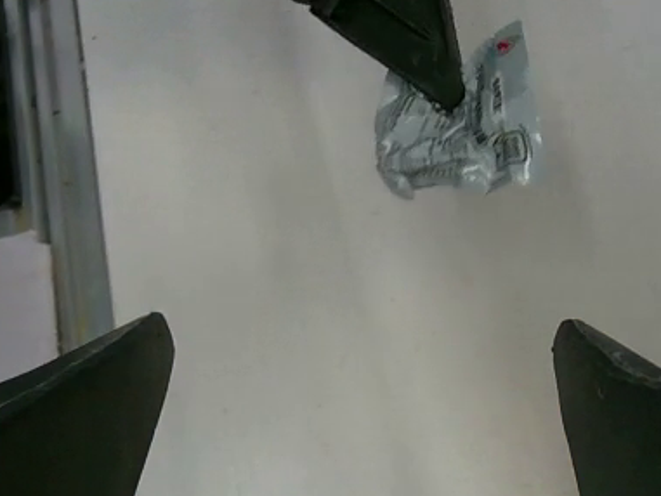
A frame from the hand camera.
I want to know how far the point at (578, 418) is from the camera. In this image, the depth of the point at (578, 418) is roughly 12.9 cm.
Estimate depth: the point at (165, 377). The camera is separated from the point at (165, 377) by 14.9 cm.
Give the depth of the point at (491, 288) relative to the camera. From the viewpoint of this photo, the point at (491, 288) is 47.9 cm away.
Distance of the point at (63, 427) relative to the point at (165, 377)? Between the point at (165, 377) and the point at (63, 427), the distance is 4.5 cm.
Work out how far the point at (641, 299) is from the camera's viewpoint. Along the camera's viewing axis, the point at (641, 299) is 46.1 cm out.
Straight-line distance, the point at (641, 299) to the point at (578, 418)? In the real scene, the point at (641, 299) and the point at (578, 418) are separated by 37.4 cm, point to point.
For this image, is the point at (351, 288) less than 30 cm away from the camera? no
